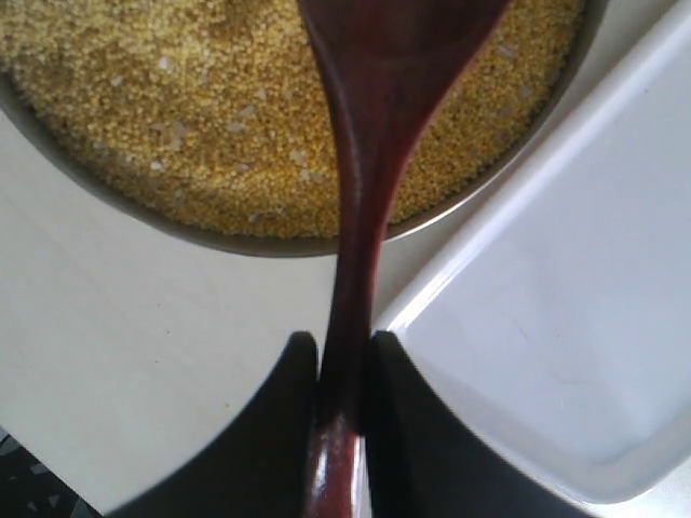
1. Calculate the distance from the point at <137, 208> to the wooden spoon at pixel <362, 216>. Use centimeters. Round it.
7cm
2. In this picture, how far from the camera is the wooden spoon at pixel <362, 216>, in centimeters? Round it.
10cm
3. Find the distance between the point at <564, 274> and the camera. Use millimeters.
241mm
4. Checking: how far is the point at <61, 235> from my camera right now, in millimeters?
215mm
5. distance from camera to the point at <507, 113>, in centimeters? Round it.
14cm
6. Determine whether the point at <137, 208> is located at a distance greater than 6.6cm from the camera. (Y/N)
Y
